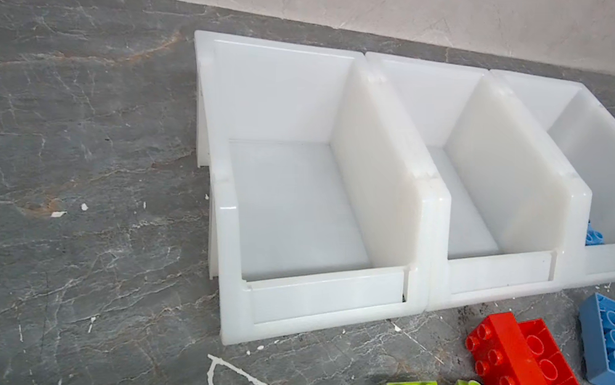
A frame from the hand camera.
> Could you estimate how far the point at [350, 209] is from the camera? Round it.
around 0.32 meters
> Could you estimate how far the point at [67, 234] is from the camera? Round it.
around 0.26 meters
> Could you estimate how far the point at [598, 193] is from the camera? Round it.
around 0.36 meters
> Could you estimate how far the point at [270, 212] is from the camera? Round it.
around 0.30 meters
